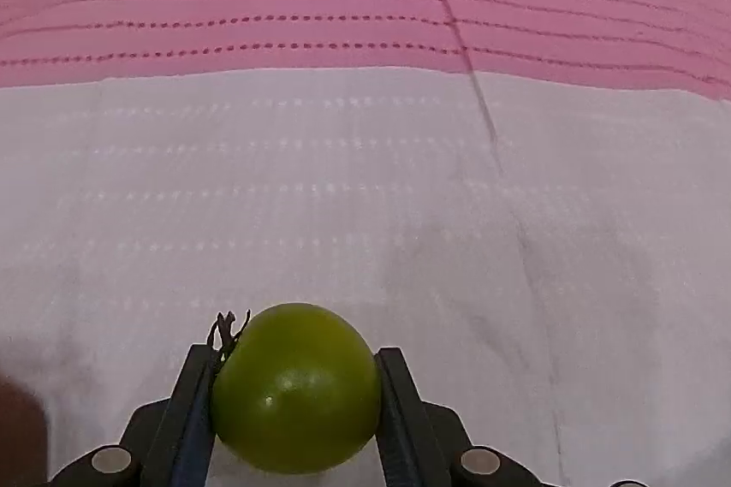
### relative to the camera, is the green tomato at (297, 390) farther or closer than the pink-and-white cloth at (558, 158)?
Closer

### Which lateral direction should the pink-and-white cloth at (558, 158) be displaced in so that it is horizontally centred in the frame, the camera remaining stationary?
Left

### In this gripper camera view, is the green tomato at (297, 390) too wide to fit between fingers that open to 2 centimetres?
Yep

